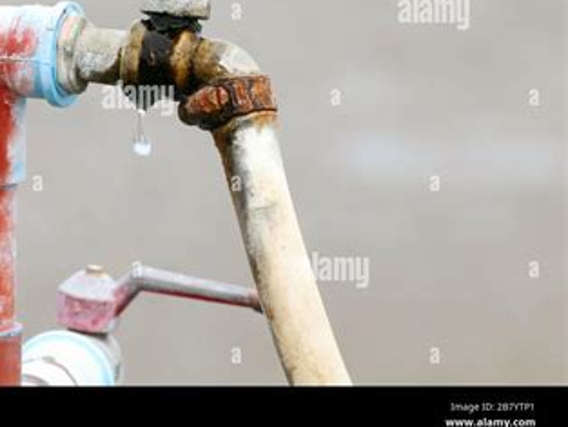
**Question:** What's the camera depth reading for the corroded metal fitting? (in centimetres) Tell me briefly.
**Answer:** Roughly 61.3 centimetres from the viewpoint.

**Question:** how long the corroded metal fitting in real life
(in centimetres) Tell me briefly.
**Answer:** It's 3.1 centimetres long.

